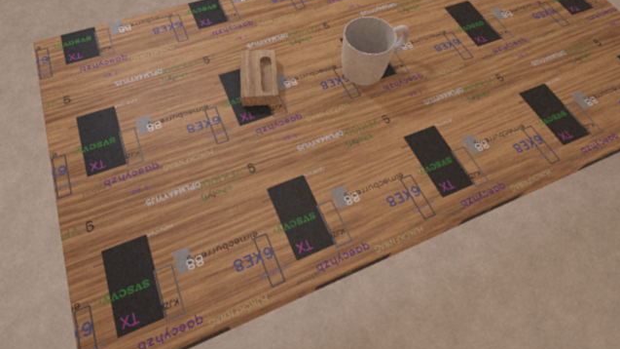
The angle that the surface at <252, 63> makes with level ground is 0°.
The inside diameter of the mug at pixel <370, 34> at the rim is 7 cm.
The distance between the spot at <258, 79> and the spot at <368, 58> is 16 cm.
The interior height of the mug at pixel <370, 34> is 7 cm.
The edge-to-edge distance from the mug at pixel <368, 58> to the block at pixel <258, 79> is 10 cm.
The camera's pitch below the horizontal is 63°.
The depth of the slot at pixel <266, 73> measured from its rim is 1 cm.
